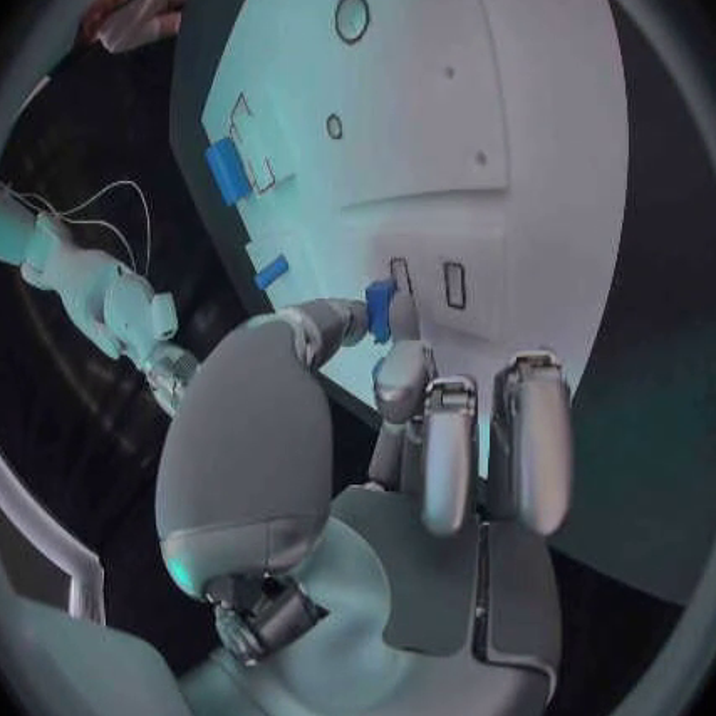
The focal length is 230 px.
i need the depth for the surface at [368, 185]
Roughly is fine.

12 cm from the camera.

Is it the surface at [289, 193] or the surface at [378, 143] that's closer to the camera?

The surface at [378, 143].

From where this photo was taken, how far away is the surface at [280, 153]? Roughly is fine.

The depth is 14 cm.

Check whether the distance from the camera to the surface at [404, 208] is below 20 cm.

Yes

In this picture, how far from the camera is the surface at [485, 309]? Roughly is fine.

About 11 cm.

